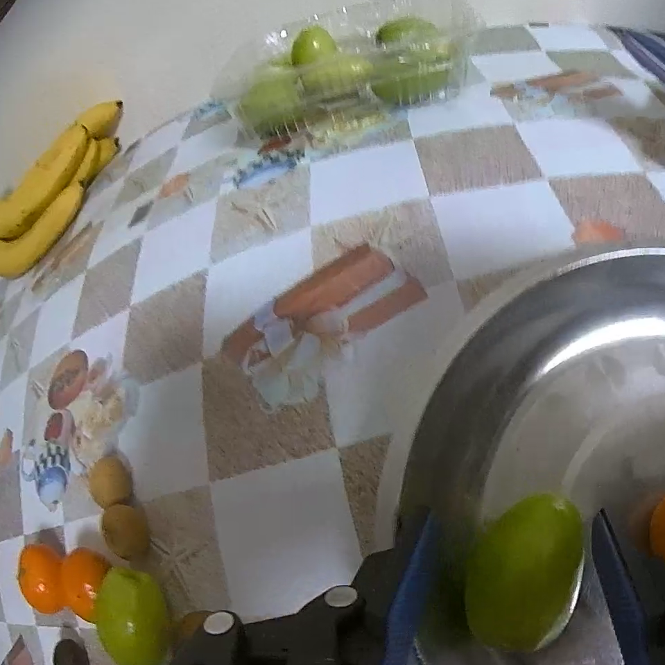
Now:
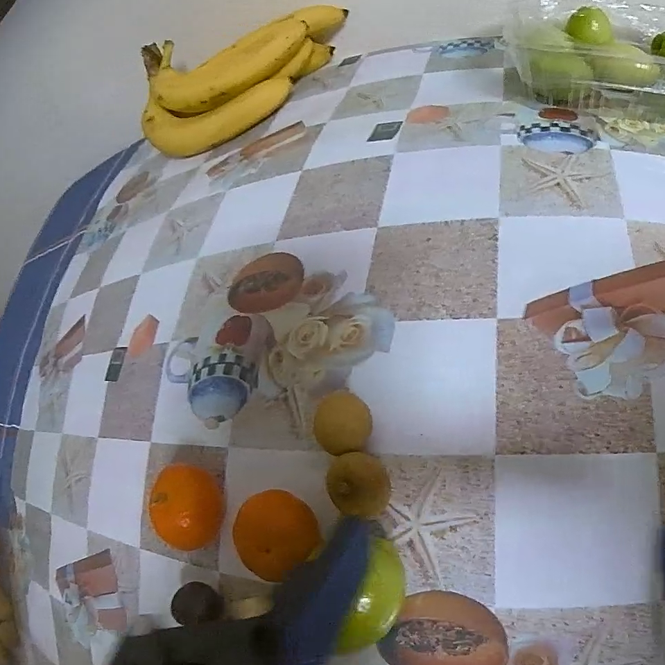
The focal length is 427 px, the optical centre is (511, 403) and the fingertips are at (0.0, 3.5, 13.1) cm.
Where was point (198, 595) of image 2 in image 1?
[66, 650]
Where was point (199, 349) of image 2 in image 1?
[36, 448]
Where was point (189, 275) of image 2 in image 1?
[25, 387]
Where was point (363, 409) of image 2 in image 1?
[118, 468]
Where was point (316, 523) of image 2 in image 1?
[108, 569]
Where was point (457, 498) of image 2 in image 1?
[191, 527]
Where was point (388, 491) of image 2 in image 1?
[148, 532]
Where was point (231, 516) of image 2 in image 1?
[64, 576]
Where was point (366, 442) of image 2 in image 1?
[131, 495]
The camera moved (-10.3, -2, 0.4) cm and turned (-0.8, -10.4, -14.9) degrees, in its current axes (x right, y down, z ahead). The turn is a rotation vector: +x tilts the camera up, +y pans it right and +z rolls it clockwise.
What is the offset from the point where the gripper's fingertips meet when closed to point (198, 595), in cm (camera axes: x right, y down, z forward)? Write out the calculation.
Same point in image 1: (66, 650)
Lens distortion: too large to triangulate
Estimated depth ≈ 14.0 cm
Right of the camera ≈ -14.1 cm
Down from the camera ≈ 8.7 cm
Offset = (right, down, depth) − fingertips = (-14.1, 8.7, 14.0) − (0.0, 3.5, 13.1) = (-14.1, 5.2, 0.9) cm
Is that point where the fingertips would close? no
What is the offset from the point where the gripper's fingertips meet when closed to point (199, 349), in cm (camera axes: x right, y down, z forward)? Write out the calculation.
Same point in image 1: (36, 448)
Lens distortion: too large to triangulate
Estimated depth ≈ 19.4 cm
Right of the camera ≈ -17.7 cm
Down from the camera ≈ -3.1 cm
Offset = (right, down, depth) − fingertips = (-17.7, -3.1, 19.4) − (0.0, 3.5, 13.1) = (-17.7, -6.6, 6.3) cm
Is that point where the fingertips would close? no
